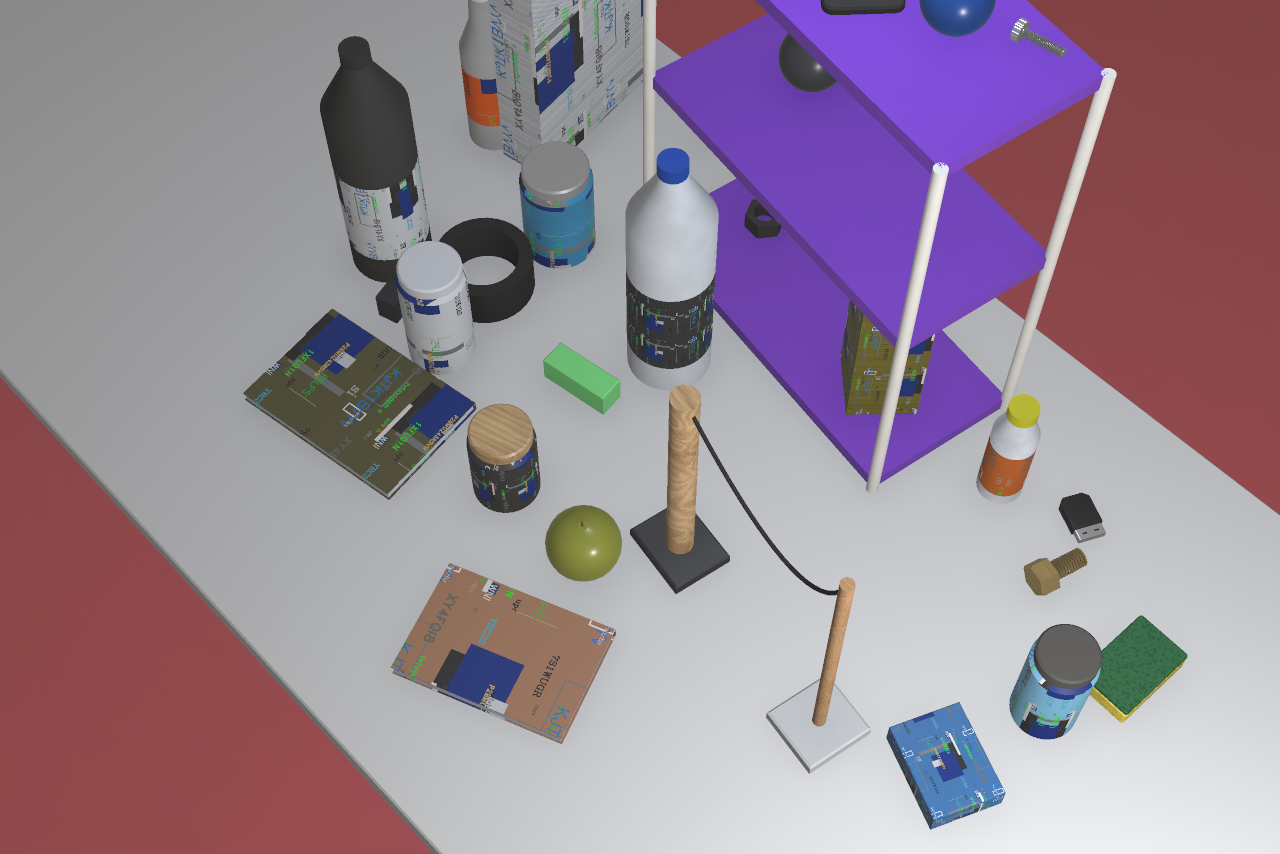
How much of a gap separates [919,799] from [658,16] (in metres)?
1.907

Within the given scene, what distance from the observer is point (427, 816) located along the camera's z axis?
1.606m

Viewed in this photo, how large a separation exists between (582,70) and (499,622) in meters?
0.630

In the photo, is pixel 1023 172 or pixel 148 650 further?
pixel 1023 172

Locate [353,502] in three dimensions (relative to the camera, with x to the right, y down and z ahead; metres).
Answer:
(-0.286, 0.075, 1.781)

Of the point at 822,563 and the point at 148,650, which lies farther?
the point at 148,650

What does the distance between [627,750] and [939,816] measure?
0.943 ft

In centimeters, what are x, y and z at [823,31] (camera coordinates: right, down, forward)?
(15.0, -32.2, 145.3)

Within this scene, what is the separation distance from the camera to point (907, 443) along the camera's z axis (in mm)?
1799

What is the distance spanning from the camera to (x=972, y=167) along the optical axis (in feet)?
9.778

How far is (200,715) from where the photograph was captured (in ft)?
8.061

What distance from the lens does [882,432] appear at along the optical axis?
1.689m

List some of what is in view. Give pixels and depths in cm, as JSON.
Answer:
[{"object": "bolt", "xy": [1035, 38], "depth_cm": 143.2}, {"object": "jar", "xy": [503, 458], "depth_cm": 168.5}]

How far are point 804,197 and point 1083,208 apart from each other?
55.12 inches

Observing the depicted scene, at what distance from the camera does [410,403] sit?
182.8cm

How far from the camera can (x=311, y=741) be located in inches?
95.92

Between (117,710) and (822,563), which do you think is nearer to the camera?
(822,563)

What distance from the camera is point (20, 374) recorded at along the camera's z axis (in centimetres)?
186.4
